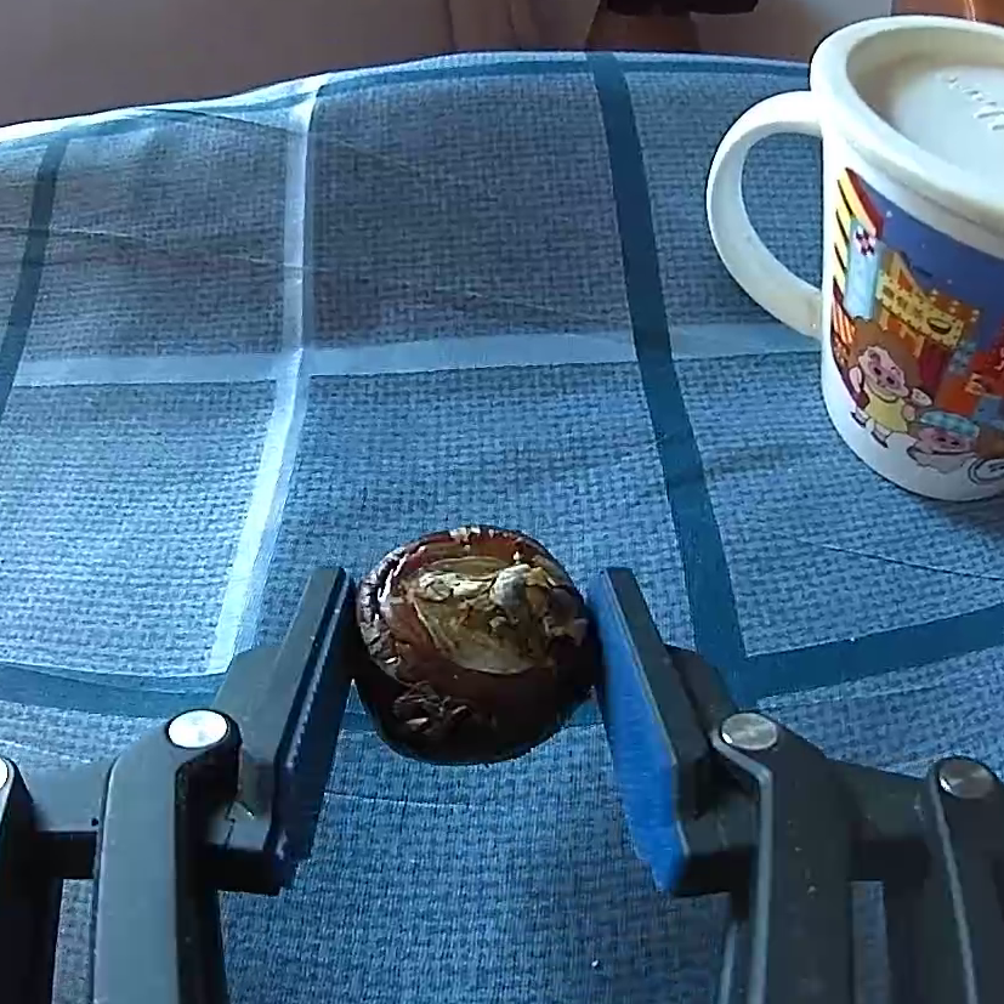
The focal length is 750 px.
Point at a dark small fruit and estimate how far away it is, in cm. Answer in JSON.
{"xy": [481, 651], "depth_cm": 10.2}
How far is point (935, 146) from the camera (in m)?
0.120
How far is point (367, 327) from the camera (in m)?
0.218
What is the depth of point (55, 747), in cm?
13.3
